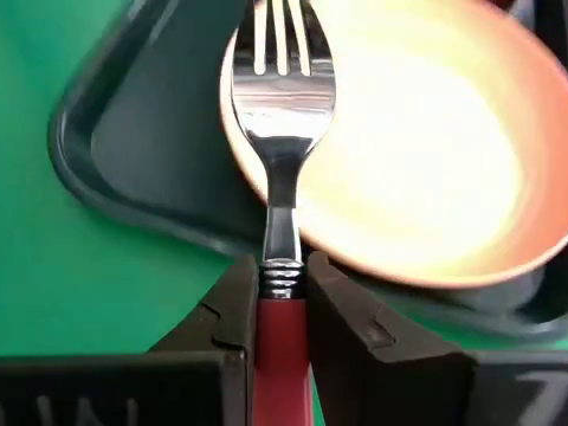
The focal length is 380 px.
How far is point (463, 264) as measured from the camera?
0.225 m

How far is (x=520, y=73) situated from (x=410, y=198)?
0.133m

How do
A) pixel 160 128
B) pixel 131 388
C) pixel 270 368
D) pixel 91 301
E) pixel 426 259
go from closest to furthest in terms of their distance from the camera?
pixel 131 388
pixel 270 368
pixel 91 301
pixel 426 259
pixel 160 128

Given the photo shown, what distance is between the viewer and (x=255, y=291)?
0.270 feet

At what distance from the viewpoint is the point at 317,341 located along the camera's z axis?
0.285 ft

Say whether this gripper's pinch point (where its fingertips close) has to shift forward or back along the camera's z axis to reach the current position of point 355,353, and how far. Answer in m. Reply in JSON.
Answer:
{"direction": "back", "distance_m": 0.043}

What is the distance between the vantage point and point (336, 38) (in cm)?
29.8

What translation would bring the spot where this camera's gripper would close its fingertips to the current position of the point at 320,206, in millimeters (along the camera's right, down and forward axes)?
(20, -22, 125)

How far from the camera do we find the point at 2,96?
25.0cm

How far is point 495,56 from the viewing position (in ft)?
0.985

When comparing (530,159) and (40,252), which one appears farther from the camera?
(530,159)

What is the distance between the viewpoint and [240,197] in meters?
0.243

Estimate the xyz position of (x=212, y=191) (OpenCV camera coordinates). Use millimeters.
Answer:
(-46, -14, 242)

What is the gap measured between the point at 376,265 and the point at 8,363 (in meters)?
0.185

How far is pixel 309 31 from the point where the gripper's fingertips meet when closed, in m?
0.072

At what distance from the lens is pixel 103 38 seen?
0.851 ft

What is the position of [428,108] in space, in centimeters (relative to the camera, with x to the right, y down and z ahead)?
(10.5, -7.6, 29.1)

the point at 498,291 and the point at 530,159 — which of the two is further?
the point at 530,159

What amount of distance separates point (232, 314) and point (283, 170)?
0.148ft

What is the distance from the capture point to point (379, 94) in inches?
11.41

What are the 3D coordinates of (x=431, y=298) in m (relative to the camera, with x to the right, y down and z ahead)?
(0.079, 0.046, 0.217)

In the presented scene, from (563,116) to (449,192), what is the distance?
0.094 meters

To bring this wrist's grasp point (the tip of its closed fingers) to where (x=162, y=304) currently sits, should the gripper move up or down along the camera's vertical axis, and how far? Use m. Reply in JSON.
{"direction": "down", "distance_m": 0.033}

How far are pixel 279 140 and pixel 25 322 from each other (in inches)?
7.07

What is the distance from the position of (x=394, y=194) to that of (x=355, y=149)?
0.040m

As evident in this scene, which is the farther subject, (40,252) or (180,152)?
(180,152)

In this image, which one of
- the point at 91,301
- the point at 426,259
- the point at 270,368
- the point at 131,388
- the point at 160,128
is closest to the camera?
the point at 131,388
